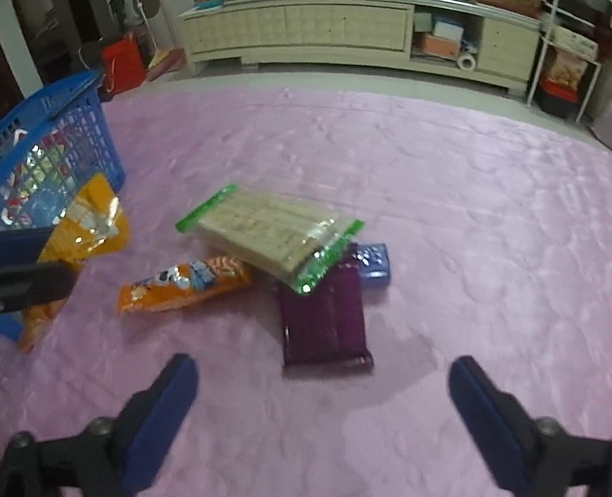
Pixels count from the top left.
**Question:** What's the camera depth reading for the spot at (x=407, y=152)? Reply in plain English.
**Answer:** Its depth is about 12.1 in.

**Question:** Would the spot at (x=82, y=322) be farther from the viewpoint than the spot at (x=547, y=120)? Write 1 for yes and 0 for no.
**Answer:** 0

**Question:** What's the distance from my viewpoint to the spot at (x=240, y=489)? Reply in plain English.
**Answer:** 6.0 in or so.

